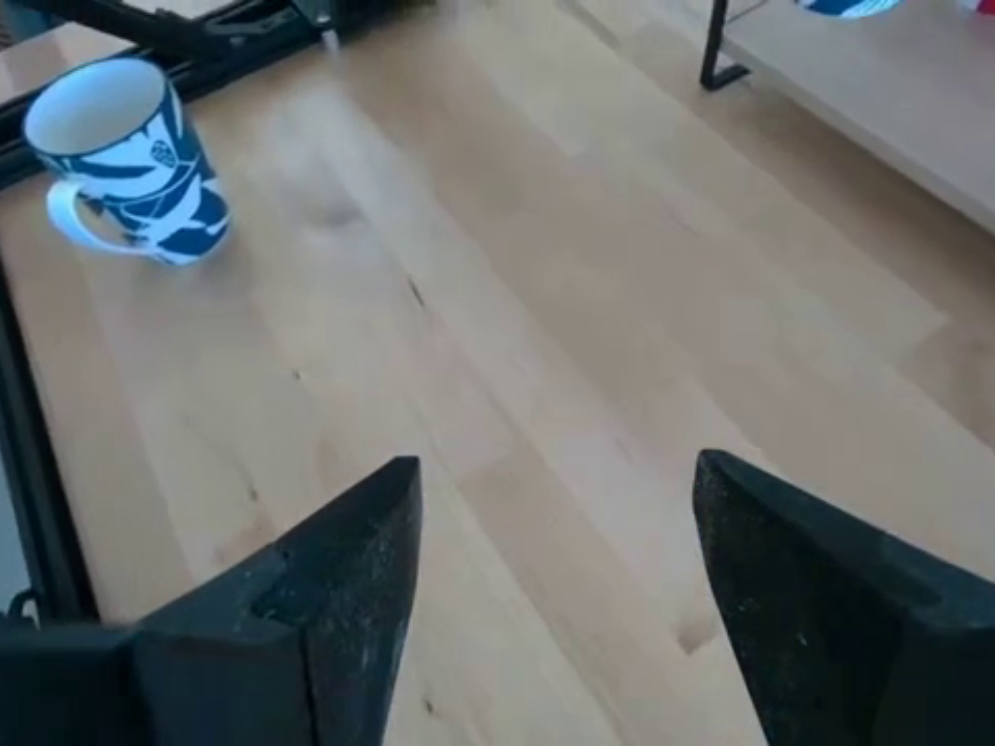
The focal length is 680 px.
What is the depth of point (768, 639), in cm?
8.5
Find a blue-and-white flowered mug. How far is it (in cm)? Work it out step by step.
Pixel: (110, 135)
Endpoints: (47, 199), (197, 139)
Size in pixels = √((197 − 47)² + (199 − 139)²) = 162 px
Actual size ≈ 8.9 cm
Depth = focal length × actual size / size in pixels = 680 × 8.9 / 162 = 37.4 cm
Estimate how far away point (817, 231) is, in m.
0.41
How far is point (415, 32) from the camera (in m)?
0.56
